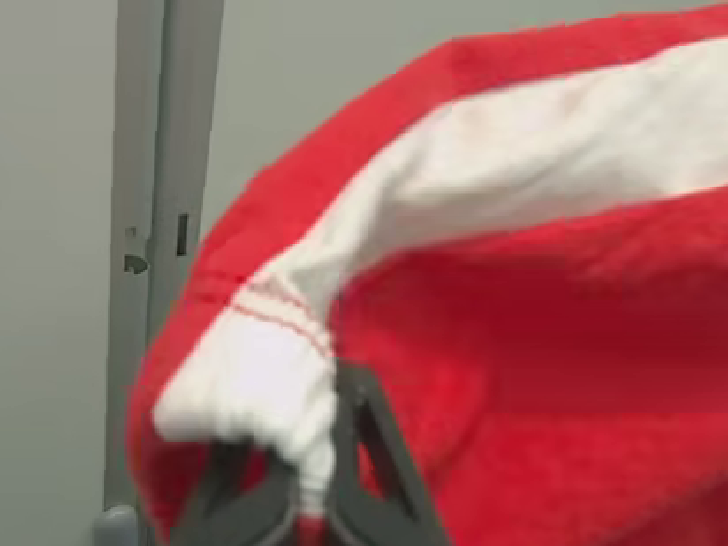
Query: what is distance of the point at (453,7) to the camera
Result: ~65.5 cm.
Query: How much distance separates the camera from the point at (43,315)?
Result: ~55.7 cm.
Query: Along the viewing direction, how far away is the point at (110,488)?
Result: ~64.8 cm.
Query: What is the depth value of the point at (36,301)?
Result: ~54.9 cm.
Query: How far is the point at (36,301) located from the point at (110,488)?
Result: ~18.1 cm.
